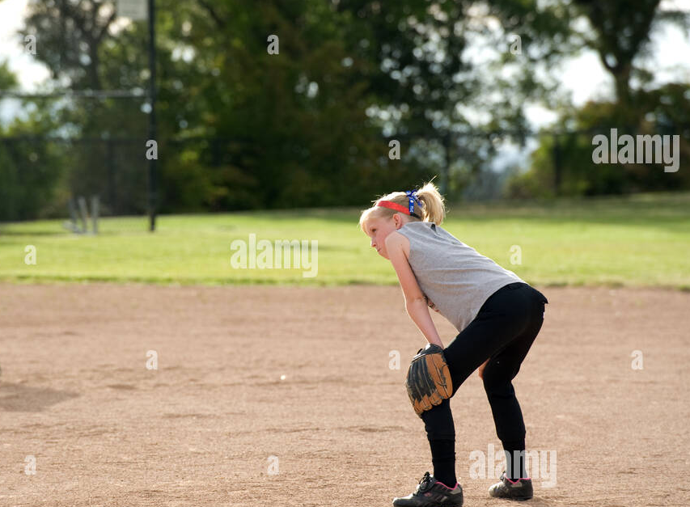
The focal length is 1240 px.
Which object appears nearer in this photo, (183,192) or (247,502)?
(247,502)

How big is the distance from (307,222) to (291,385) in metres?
19.6

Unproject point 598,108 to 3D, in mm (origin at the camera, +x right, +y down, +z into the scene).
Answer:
(8483, -4852, 42236)

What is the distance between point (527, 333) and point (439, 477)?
0.74m

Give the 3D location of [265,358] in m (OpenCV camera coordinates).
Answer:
(-0.64, 0.86, 10.01)

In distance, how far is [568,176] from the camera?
40360mm

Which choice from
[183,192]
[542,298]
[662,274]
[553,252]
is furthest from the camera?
[183,192]

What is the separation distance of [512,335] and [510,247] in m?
15.3

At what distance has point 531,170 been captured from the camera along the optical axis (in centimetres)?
4109

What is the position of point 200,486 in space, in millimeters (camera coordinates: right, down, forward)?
(-684, 1102, 5785)

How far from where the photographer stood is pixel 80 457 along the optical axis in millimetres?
6396

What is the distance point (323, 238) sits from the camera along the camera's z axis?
2297 cm

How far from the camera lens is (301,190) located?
3582 centimetres

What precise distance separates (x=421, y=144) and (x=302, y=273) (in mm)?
22198

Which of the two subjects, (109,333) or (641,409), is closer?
(641,409)

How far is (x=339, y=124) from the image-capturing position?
121 feet

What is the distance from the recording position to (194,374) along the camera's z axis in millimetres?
9184

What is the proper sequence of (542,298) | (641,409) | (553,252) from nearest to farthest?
(542,298)
(641,409)
(553,252)

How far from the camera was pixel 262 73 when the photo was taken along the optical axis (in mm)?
36990

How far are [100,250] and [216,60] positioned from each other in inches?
741

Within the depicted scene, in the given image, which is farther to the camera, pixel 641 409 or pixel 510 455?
pixel 641 409

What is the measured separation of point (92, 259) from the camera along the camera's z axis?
18692 mm

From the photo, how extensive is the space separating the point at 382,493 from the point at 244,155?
3075cm
